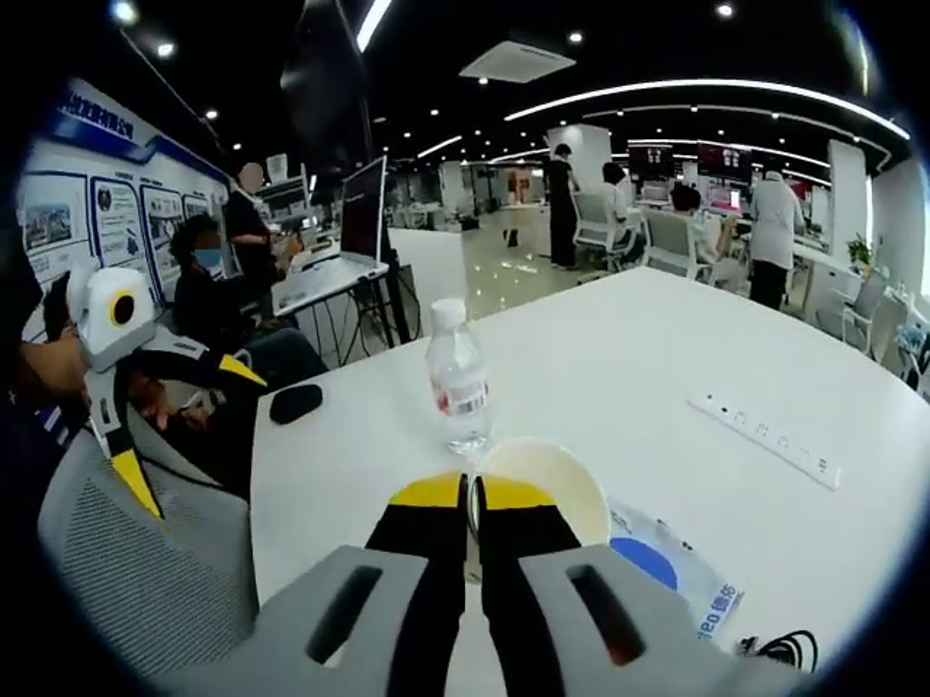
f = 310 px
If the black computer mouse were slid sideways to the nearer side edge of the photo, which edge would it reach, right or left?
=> Left
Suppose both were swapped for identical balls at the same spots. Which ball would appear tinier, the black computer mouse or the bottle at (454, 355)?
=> The black computer mouse
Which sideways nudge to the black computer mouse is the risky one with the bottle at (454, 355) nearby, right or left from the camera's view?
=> Right
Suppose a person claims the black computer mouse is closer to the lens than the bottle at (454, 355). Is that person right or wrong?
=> Wrong
